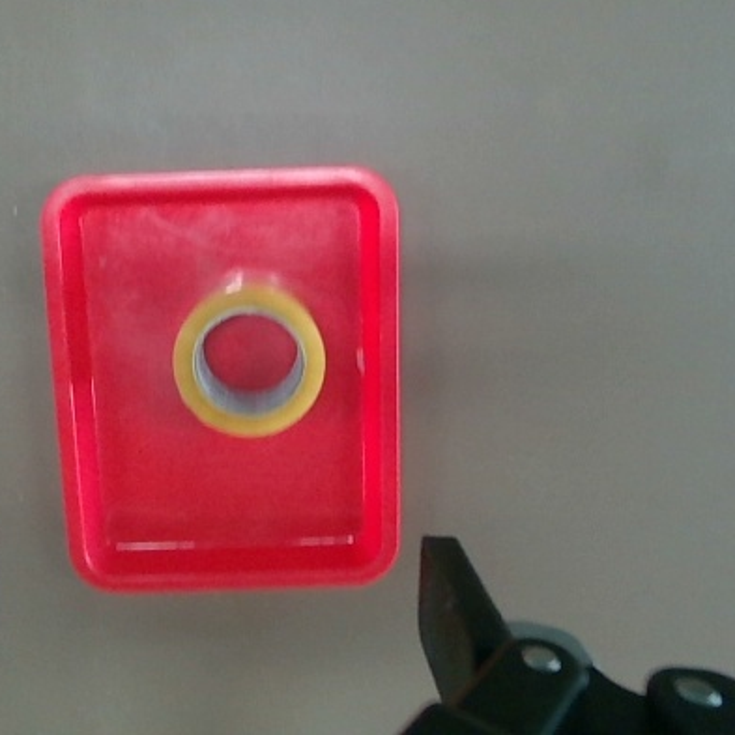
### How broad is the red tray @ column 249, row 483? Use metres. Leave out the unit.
0.266

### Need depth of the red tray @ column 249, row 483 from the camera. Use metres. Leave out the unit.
0.602

